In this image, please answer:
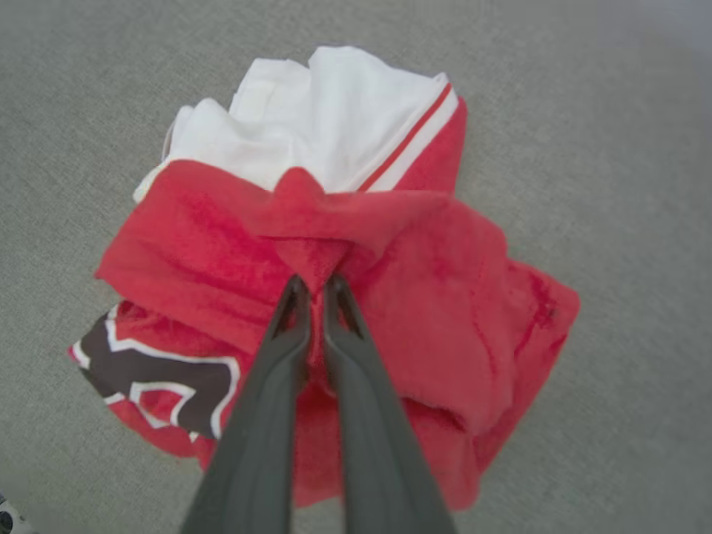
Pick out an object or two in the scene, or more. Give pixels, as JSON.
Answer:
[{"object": "garment", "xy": [357, 245]}]

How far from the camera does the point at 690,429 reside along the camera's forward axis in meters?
0.193

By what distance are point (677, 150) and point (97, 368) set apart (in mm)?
315

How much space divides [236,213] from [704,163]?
0.893 feet

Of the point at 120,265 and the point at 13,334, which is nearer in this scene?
the point at 120,265

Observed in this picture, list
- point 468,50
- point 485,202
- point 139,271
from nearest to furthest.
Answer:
point 139,271, point 485,202, point 468,50

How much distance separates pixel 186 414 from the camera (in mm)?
106

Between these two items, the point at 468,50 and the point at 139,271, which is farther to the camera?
the point at 468,50

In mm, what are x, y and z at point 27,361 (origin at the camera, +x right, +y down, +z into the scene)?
(-180, 52, 175)

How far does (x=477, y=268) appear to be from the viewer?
160 mm

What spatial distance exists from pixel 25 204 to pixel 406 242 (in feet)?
0.700

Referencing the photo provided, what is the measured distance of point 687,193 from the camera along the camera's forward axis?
22.1cm

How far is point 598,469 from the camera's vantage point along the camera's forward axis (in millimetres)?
185

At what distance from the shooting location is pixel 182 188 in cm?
12.2

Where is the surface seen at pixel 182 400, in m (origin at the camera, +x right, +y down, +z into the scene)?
(-0.053, 0.041, 0.105)

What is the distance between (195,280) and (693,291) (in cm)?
25.0

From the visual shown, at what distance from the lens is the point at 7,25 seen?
197 millimetres

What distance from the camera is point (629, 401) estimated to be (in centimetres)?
19.2
